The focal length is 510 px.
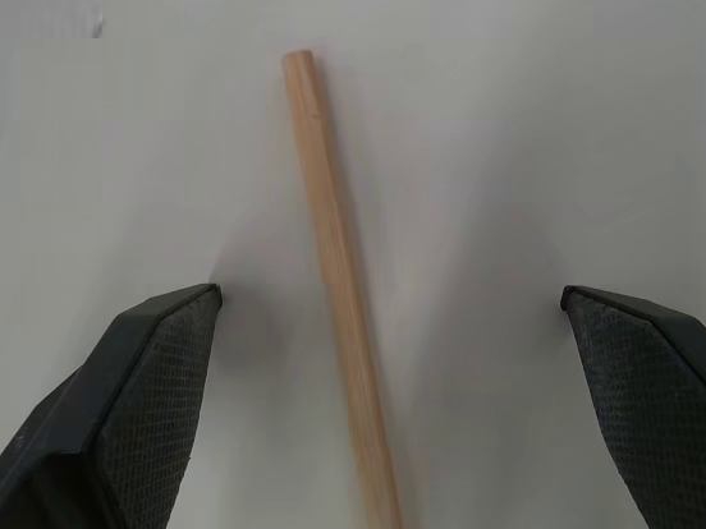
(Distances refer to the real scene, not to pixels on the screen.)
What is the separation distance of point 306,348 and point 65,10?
8.8 centimetres

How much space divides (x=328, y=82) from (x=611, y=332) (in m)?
0.072

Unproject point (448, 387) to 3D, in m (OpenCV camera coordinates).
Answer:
(0.020, 0.026, 0.104)

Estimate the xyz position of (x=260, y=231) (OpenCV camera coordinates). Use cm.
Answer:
(-1.9, -0.7, 10.4)

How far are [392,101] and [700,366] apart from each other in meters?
0.072

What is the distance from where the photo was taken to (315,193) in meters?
0.101

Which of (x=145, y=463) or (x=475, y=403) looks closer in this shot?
(x=145, y=463)

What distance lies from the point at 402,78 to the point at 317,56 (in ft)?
0.059

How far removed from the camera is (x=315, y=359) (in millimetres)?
104

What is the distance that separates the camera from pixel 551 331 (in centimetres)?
10.4

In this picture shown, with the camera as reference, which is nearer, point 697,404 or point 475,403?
point 697,404

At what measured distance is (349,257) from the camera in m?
0.102

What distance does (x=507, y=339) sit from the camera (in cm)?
10.4

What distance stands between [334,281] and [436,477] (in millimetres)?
46

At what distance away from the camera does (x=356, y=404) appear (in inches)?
4.00

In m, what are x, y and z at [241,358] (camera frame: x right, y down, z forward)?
(-0.023, 0.019, 0.104)

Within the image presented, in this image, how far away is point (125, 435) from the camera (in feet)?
0.200

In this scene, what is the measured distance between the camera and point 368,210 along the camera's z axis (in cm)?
10.4

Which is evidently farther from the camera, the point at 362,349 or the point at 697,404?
the point at 362,349

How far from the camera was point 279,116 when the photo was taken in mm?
104

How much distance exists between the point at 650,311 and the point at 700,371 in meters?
0.015
